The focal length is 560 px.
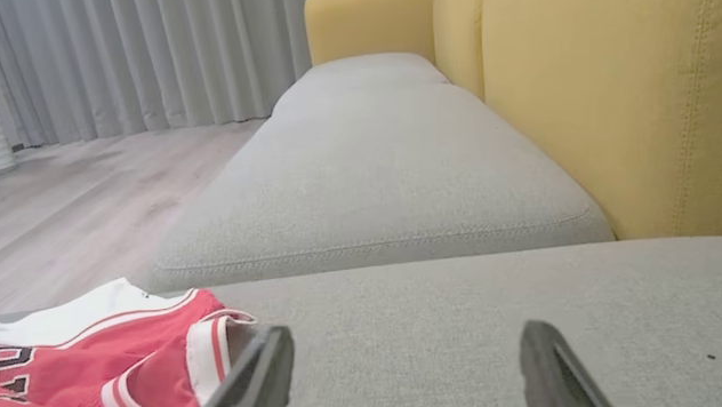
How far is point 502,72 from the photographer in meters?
1.362

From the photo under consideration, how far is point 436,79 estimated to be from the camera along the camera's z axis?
1.796m

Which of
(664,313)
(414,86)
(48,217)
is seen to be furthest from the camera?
(48,217)

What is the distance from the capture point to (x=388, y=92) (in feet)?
4.898

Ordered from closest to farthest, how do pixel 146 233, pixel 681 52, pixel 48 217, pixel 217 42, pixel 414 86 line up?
pixel 681 52 < pixel 414 86 < pixel 146 233 < pixel 48 217 < pixel 217 42

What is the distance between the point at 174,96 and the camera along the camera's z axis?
390.8 cm

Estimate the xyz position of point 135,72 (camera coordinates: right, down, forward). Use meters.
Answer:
(-1.435, -0.818, 3.858)

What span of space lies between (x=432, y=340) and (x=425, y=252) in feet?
0.977

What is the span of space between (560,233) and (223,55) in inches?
137.38

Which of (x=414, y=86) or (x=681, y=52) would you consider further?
(x=414, y=86)

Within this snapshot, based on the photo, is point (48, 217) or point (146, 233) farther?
point (48, 217)

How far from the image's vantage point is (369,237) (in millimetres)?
627

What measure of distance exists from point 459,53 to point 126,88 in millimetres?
2726

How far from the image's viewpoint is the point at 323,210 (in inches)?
26.80

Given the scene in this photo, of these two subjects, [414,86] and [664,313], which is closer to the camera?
[664,313]

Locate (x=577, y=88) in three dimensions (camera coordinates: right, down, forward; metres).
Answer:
(0.309, -0.162, 0.815)

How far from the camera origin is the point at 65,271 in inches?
65.12

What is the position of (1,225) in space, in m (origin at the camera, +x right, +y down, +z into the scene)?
(-1.383, 0.091, 2.250)

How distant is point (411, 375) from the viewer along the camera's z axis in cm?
29.6

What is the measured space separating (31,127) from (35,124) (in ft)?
0.147

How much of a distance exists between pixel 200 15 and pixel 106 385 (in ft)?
12.439

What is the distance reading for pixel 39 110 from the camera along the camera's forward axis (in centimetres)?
396.0

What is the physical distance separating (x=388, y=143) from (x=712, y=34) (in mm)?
485
